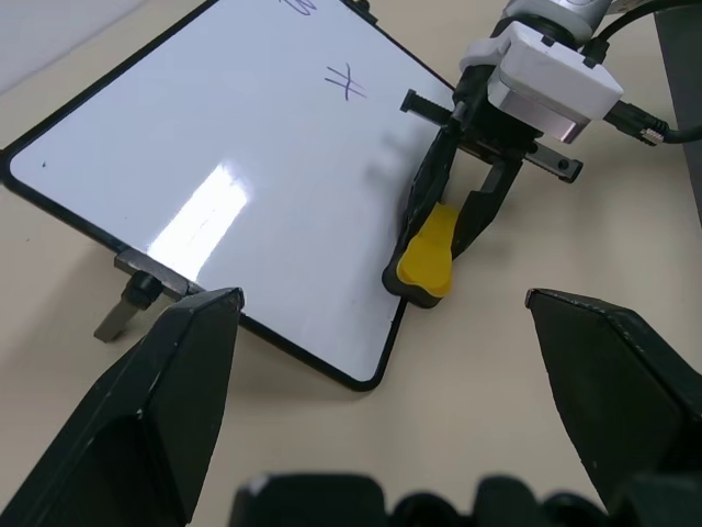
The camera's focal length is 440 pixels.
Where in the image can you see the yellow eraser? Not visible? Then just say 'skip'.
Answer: (426, 257)
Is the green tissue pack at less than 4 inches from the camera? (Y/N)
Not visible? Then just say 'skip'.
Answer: skip
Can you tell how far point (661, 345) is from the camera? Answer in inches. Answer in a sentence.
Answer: Point (661, 345) sits about 2.7 inches away.
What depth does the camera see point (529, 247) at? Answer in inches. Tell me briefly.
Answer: Roughly 10.7 inches from the viewpoint.
